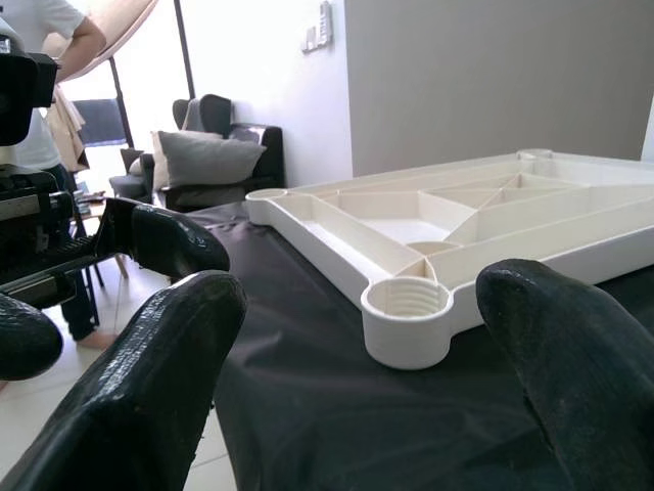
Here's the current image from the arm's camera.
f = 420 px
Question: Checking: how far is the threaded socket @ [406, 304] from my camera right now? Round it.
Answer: Close to 10 inches.

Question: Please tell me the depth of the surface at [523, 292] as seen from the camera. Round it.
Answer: About 3 inches.

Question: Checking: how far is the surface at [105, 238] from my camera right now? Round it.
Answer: Depth: 8 inches.

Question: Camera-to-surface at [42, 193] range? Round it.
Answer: 7 inches or so.

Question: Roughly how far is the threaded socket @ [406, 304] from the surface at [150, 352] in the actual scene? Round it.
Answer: That's roughly 8 inches.

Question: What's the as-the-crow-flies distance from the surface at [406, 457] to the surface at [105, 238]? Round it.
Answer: It's about 7 inches.

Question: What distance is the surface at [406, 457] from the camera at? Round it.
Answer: 7 inches or so.

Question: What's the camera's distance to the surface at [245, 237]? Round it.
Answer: The depth is 20 inches.

